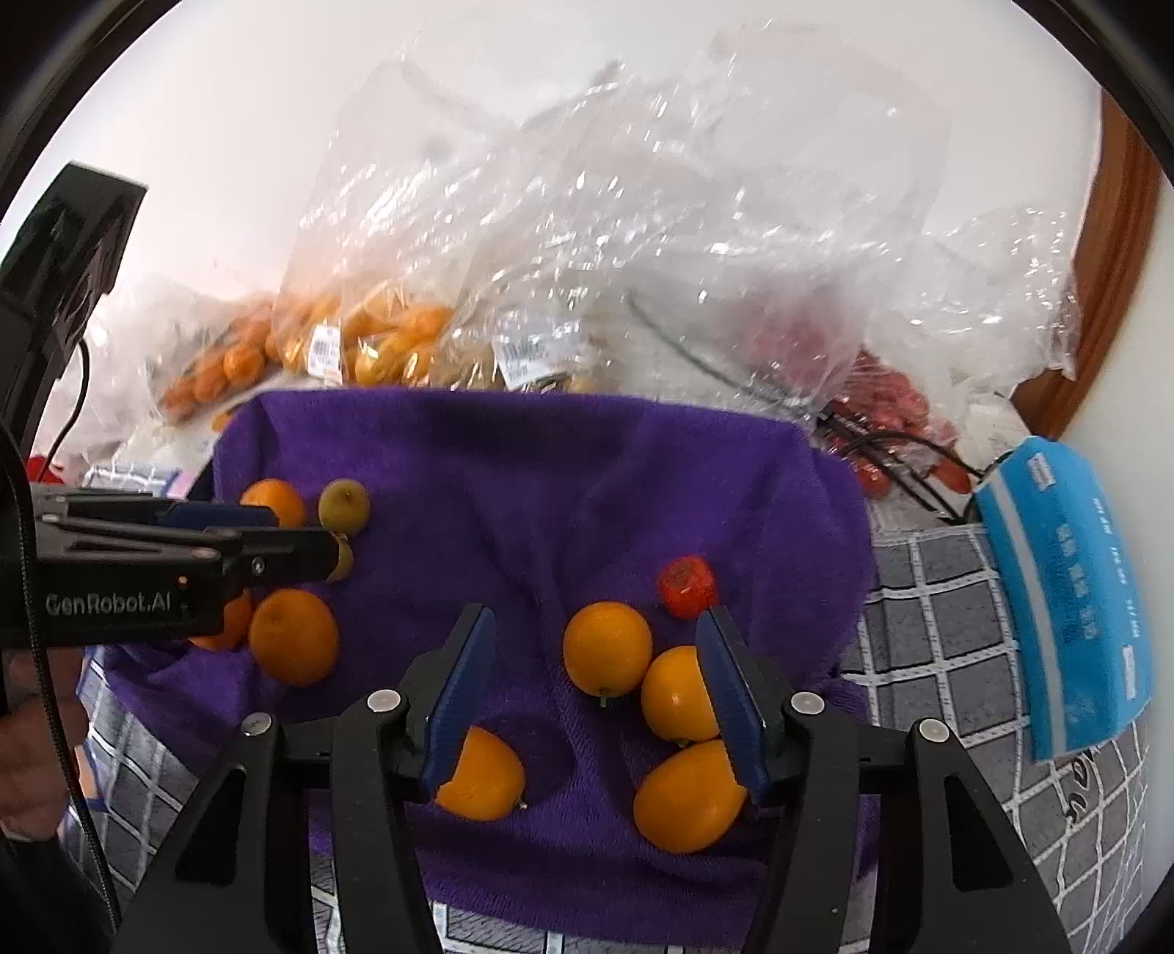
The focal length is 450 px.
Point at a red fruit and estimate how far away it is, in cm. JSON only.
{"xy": [687, 585], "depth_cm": 16.1}
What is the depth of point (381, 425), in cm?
22.4
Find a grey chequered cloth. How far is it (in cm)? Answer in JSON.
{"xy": [947, 624], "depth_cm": 15.7}
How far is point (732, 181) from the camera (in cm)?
14.1
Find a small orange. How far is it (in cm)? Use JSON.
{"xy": [607, 648], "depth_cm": 14.3}
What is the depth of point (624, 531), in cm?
19.2
